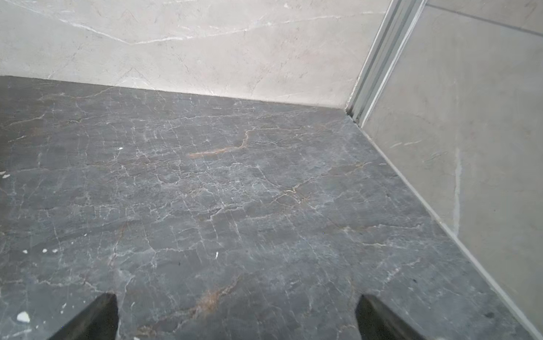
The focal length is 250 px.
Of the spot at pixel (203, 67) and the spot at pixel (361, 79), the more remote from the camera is the spot at pixel (361, 79).
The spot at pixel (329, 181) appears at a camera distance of 327 millimeters.
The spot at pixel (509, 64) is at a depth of 335 millimeters.
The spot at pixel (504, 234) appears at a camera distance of 335 millimeters.
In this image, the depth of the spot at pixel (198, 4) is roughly 371 millimeters.
